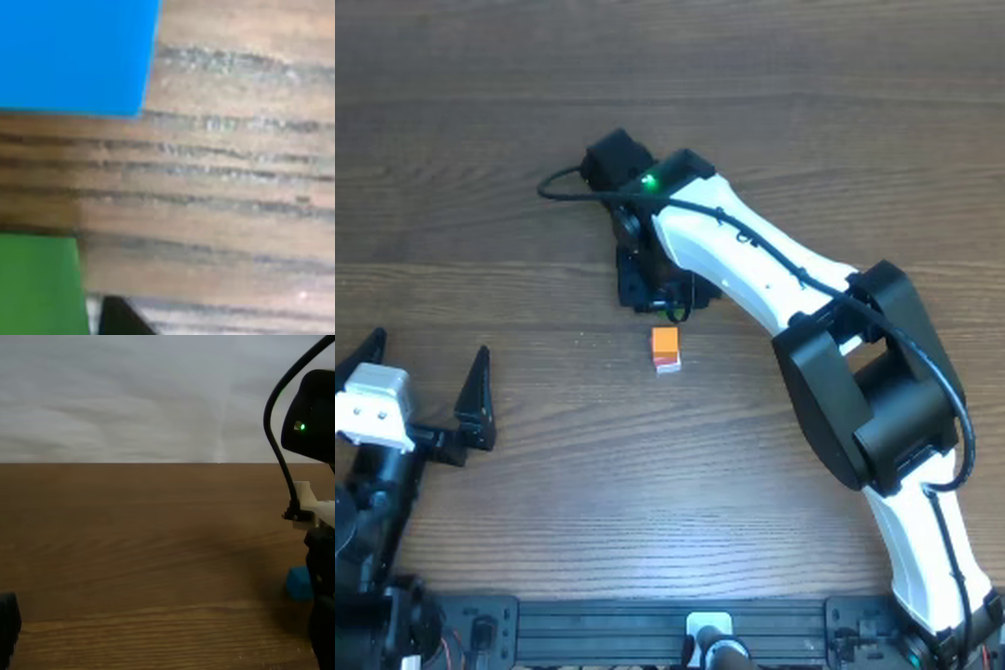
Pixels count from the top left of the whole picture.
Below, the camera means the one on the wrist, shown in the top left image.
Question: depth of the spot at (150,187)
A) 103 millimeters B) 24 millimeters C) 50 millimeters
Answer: A)

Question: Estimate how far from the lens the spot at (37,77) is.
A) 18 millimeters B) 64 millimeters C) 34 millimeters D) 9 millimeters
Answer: B)

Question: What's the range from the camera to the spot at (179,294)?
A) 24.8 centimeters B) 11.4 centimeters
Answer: B)

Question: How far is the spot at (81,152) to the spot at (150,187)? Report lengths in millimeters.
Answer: 12 millimeters

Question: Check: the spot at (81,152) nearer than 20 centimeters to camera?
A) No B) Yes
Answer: B)

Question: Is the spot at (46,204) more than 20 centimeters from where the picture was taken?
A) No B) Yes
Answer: A)

